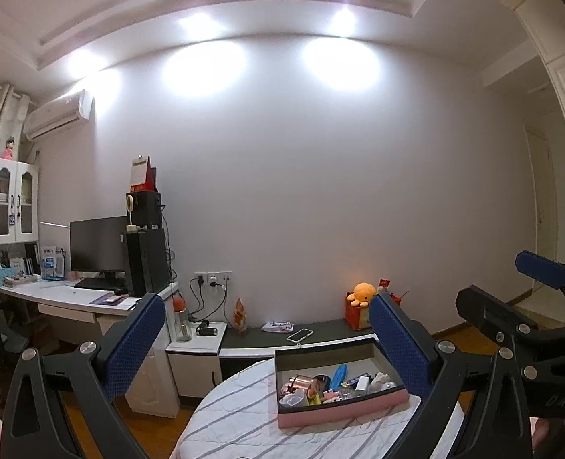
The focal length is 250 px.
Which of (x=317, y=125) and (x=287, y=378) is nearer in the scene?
(x=287, y=378)

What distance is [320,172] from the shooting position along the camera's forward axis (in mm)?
1538

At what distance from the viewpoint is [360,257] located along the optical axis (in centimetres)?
157.2

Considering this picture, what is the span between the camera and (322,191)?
154.1 cm

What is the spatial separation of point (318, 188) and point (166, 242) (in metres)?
1.033

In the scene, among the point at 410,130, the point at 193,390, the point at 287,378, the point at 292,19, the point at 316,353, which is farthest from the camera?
the point at 410,130

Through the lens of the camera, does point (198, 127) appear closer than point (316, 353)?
No

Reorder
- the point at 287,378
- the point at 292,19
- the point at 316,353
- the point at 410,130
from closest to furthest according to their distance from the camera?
the point at 287,378
the point at 316,353
the point at 292,19
the point at 410,130

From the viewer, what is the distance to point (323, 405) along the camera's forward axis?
1.207 feet

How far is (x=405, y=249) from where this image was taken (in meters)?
1.599

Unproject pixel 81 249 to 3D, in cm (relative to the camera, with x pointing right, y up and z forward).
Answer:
(-135.5, -14.8, 125.8)

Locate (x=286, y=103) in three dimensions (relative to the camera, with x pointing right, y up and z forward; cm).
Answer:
(3.7, 84.2, 150.9)

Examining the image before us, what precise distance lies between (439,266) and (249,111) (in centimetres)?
179.2

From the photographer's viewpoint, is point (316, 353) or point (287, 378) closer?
point (287, 378)

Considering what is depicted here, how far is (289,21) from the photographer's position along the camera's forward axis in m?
1.318

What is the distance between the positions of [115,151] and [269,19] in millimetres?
1478

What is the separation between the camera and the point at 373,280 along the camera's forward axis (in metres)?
1.584

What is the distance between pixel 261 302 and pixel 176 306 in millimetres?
545

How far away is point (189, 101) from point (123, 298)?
1.337 metres

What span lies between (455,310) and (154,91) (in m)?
2.973

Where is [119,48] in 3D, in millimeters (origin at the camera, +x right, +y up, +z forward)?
(-1244, 1418, 1204)

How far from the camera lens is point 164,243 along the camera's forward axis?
1.385 metres

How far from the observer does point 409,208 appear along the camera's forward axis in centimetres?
159.5
